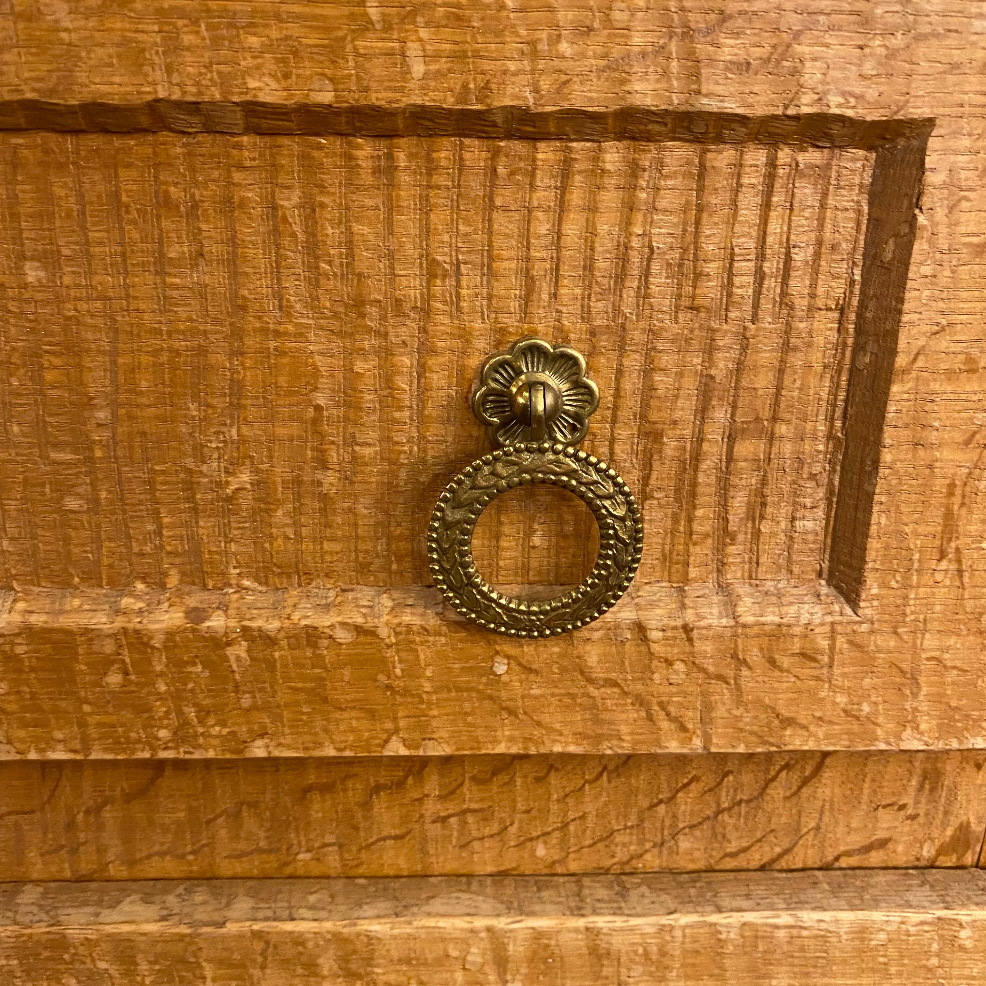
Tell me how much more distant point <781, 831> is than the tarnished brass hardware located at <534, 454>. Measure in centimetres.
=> 5.4 cm
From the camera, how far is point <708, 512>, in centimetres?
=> 28.4 cm
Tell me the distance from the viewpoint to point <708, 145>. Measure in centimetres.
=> 26.1 cm
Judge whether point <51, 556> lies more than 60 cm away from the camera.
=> No
